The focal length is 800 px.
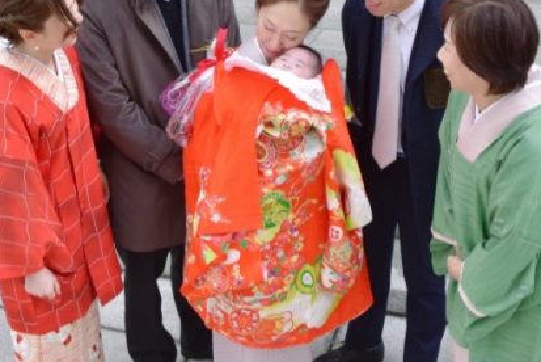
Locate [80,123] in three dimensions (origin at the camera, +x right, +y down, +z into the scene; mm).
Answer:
(-583, -175, 2432)

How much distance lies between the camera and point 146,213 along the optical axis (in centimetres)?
264

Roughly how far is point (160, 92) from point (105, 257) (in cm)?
58

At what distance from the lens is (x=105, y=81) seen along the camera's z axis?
2436 mm

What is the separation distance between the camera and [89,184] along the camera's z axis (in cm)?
251

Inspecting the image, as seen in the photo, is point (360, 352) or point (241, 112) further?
point (360, 352)

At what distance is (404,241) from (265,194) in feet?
2.17

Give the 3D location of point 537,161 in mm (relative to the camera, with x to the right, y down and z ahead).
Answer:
(668, -48, 2031)

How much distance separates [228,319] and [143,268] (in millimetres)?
447

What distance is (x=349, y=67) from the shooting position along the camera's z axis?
2681mm

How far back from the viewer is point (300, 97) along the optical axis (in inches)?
88.0

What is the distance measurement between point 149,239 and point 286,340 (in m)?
0.57

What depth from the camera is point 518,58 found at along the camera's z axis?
6.55 feet

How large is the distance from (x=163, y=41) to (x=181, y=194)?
0.52m

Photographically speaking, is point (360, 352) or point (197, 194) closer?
point (197, 194)

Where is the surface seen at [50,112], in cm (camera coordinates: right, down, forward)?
(-64, -20, 231)

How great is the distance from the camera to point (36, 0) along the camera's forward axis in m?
2.11

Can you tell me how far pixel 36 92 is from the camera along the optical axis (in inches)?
89.4

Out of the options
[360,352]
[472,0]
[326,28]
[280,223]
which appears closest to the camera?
[472,0]

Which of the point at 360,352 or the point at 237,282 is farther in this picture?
the point at 360,352

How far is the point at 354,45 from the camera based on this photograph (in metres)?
2.64

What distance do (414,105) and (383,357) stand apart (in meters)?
1.17

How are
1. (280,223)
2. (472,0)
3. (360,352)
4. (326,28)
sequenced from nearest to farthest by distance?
(472,0) < (280,223) < (360,352) < (326,28)
